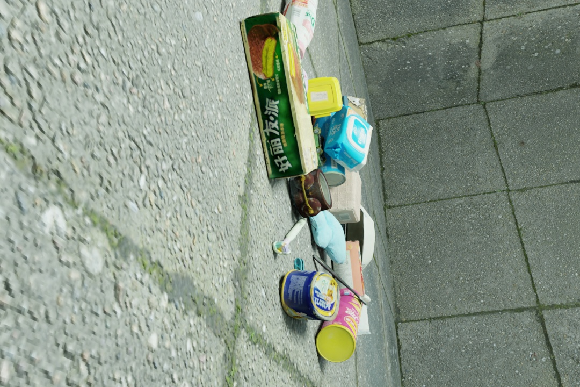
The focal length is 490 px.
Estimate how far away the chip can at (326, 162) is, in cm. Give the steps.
Edges: (318, 117), (336, 186)
Actual span across the line of sight ~ 16.4 cm
Apparent span = sqrt((336 - 318)**2 + (186 - 117)**2) = 71 px
Depth = focal length * actual span / apparent span = 490 * 16.4 / 71 = 113.2 cm
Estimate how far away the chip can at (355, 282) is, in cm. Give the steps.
Edges: (346, 241), (359, 334)
Actual span across the line of sight ~ 21.7 cm
Apparent span = sqrt((359 - 346)**2 + (334 - 241)**2) = 94 px
Depth = focal length * actual span / apparent span = 490 * 21.7 / 94 = 113.1 cm
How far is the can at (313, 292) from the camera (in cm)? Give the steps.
Edges: (280, 295), (339, 295)
Actual span across the line of sight ~ 9.3 cm
Apparent span = 339 - 280 = 59 px
Depth = focal length * actual span / apparent span = 490 * 9.3 / 59 = 77.2 cm
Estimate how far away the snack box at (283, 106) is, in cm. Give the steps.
Edges: (263, 13), (294, 177)
Actual span across the line of sight ~ 26.0 cm
Apparent span = sqrt((294 - 263)**2 + (177 - 13)**2) = 167 px
Depth = focal length * actual span / apparent span = 490 * 26.0 / 167 = 76.3 cm
